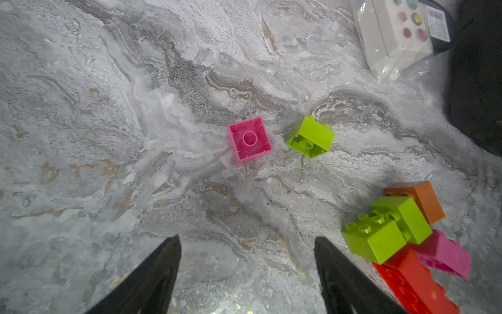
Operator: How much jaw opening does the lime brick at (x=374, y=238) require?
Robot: I'd say 43 mm.
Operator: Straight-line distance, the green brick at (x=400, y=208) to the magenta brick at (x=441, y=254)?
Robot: Just about 48 mm.
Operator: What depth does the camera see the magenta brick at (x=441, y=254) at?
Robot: Roughly 147 mm from the viewpoint.
